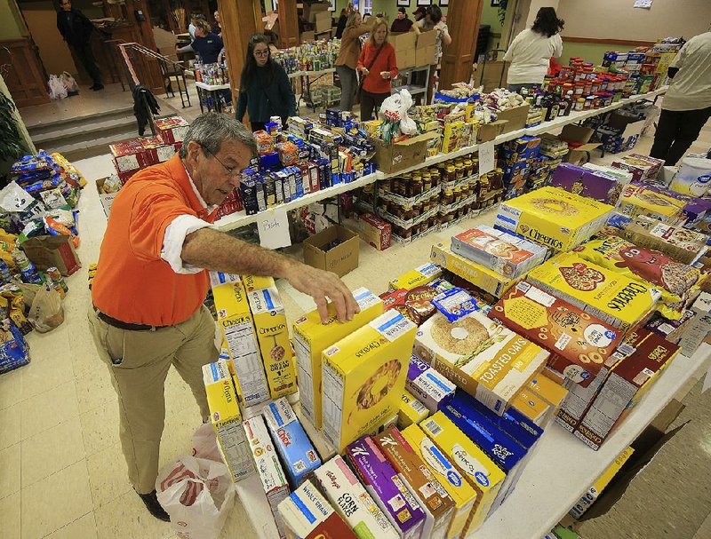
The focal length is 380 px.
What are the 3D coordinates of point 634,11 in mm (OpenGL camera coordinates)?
(7485, 6948, -10102)

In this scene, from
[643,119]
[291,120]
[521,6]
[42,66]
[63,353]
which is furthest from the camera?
[521,6]

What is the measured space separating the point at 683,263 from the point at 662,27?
11895 mm

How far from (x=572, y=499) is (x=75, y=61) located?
1324 cm

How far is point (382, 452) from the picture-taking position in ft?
3.49

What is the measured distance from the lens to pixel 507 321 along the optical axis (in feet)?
4.83

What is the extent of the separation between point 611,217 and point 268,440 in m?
2.16

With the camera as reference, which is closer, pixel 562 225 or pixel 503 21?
pixel 562 225

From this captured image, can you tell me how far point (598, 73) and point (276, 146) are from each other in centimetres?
538

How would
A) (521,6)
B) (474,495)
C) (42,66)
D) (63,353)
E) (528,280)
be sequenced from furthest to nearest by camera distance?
(521,6), (42,66), (63,353), (528,280), (474,495)

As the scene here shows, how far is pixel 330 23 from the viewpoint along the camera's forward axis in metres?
11.1

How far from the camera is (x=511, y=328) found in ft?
4.82

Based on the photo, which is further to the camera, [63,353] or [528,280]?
[63,353]

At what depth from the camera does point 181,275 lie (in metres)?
1.52

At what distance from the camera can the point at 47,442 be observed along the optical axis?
7.87ft

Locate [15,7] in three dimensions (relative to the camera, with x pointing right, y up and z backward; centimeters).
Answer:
(-637, 491, -705)

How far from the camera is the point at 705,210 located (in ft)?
7.82

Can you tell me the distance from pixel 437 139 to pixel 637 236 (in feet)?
7.37

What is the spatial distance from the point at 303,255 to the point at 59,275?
230cm

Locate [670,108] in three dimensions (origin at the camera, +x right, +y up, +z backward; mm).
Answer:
(3970, 2027, -4738)

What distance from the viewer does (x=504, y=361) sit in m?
1.31

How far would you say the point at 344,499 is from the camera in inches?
37.4

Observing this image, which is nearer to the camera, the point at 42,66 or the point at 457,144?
the point at 457,144
